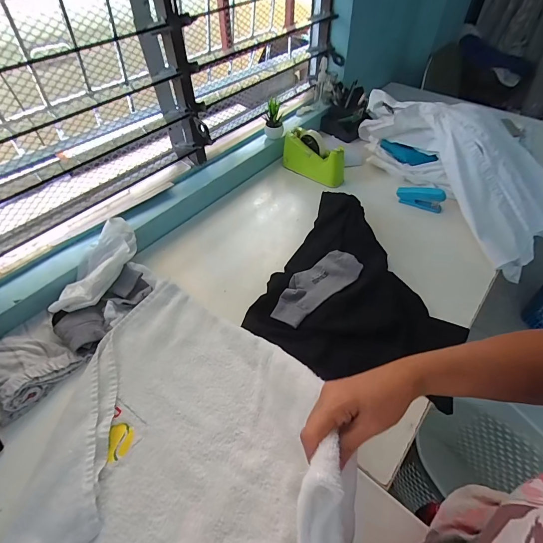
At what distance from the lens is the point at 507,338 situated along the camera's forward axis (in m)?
0.338

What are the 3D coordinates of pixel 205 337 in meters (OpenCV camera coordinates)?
(-0.129, 0.128, 0.630)

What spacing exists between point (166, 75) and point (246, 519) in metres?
0.829

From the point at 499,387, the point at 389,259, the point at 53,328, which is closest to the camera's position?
the point at 499,387

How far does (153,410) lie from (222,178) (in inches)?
24.28

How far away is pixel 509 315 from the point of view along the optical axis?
4.702 feet

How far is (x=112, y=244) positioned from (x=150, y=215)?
0.451ft

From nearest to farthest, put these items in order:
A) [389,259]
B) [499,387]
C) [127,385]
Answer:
[499,387]
[127,385]
[389,259]

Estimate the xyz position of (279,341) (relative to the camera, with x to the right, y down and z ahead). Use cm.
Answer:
(1.5, 12.8, 59.5)

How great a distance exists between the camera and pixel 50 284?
2.143ft

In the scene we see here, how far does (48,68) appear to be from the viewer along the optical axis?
23.46 inches

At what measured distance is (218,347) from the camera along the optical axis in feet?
2.025

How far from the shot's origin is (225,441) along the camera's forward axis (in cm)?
51.1

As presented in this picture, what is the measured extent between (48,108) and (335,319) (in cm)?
69.2

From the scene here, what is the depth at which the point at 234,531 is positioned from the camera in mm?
440

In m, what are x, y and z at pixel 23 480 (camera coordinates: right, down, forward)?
(-0.368, 0.310, 0.478)

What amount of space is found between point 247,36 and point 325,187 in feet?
1.626

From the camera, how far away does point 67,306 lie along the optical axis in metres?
0.631

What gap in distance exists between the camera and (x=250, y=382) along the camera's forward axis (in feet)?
1.851

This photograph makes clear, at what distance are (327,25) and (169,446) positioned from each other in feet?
3.643

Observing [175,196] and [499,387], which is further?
[175,196]

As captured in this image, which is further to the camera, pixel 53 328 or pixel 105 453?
pixel 53 328

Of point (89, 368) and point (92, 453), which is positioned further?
point (89, 368)
